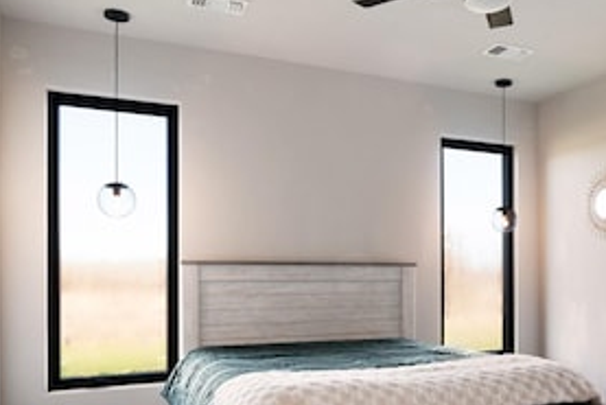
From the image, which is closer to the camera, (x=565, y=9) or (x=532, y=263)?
(x=565, y=9)

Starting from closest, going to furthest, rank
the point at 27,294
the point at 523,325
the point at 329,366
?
the point at 329,366
the point at 27,294
the point at 523,325

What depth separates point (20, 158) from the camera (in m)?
4.31

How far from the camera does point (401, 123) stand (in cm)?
502

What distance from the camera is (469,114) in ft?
17.1

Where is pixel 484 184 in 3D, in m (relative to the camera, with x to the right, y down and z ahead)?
(1.62, -0.16, 5.30)

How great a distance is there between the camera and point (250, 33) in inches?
170

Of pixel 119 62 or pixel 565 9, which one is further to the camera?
pixel 119 62

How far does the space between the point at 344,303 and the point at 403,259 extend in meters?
0.63

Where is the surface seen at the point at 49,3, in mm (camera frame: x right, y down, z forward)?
(-1361, -1097, 4129)

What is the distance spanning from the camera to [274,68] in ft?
15.7

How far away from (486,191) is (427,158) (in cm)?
69

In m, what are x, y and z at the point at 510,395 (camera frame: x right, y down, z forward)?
(0.89, 0.83, 2.46)

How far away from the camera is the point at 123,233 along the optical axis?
451 cm

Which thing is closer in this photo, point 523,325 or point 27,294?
point 27,294

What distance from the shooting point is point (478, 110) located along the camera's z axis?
5.24m

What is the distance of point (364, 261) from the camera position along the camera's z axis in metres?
4.78

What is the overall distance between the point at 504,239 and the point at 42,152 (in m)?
3.49

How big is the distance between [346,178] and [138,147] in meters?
1.43

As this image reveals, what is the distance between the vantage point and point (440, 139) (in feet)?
16.8

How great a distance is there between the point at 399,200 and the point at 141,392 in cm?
231

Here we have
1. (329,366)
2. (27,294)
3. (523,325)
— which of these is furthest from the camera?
(523,325)

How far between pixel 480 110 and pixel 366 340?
223 centimetres
